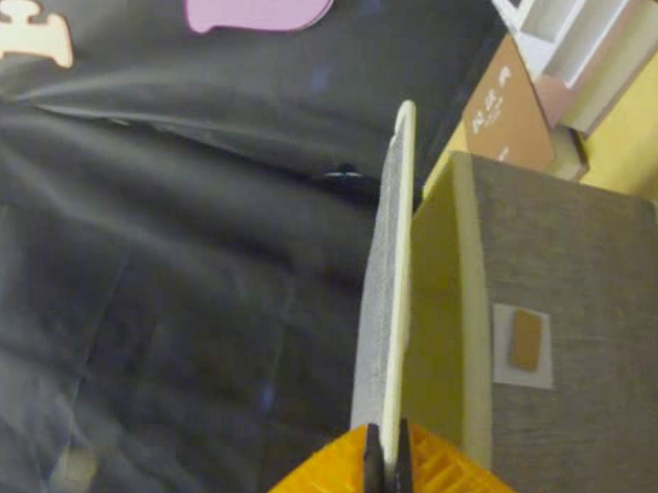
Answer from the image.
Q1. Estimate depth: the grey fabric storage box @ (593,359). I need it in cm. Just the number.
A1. 19.9

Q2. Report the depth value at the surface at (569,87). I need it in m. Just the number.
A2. 0.365

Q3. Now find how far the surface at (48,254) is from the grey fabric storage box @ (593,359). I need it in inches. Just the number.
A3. 41.5

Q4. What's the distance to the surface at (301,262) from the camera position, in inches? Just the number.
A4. 40.2

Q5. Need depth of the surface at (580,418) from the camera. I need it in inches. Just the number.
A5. 7.1

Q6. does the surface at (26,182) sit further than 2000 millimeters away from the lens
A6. no

